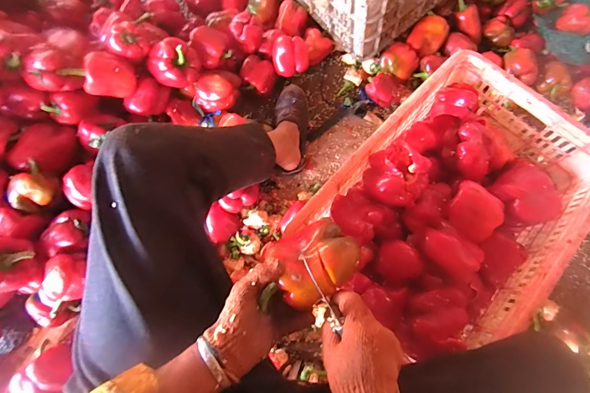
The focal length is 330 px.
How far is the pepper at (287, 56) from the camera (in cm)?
87.0
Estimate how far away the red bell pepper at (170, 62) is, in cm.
73.8
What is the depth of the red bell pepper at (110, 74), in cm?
68.5
